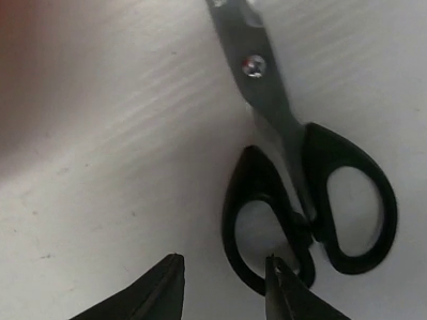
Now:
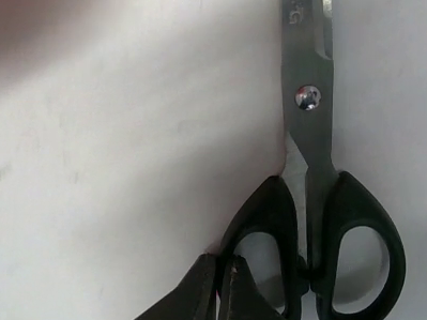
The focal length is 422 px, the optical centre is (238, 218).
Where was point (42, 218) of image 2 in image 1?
[19, 291]
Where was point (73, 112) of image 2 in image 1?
[45, 208]
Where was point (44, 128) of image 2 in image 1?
[20, 221]
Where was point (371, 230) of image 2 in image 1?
moved
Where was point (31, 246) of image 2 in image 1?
[10, 314]
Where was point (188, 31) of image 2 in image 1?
[138, 147]
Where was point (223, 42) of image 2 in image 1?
[166, 153]
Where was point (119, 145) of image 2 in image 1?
[84, 231]
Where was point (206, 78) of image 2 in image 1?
[153, 180]
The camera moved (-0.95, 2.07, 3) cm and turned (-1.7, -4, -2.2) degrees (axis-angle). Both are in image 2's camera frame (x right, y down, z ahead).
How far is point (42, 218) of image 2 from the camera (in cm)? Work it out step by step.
Same point in image 1: (19, 291)
Lens distortion: small
With the camera's turn undone = (19, 291) rotated by (1.7, 4, 2.2) degrees = (54, 268)
Disparity in y = 268 - 218 = 50 px
Pixels from centre = 268 - 218 = 50 px
Depth = (focal length * move down - pixels from centre * move ahead) / disparity = (422 * 2.07 - 50 * 3) / 50 = (873.54 - 150) / 50 = 723.54 / 50 = 14.5 cm
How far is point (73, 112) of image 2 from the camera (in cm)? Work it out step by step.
Same point in image 1: (45, 208)
Lens distortion: small
With the camera's turn undone = (45, 208) rotated by (1.7, 4, 2.2) degrees = (80, 189)
Disparity in y = 189 - 112 = 77 px
Pixels from centre = 189 - 218 = -29 px
Depth = (focal length * move down - pixels from centre * move ahead) / disparity = (422 * 2.07 - (-29) * 3) / 77 = (873.54 - (-87)) / 77 = 960.54 / 77 = 12.5 cm
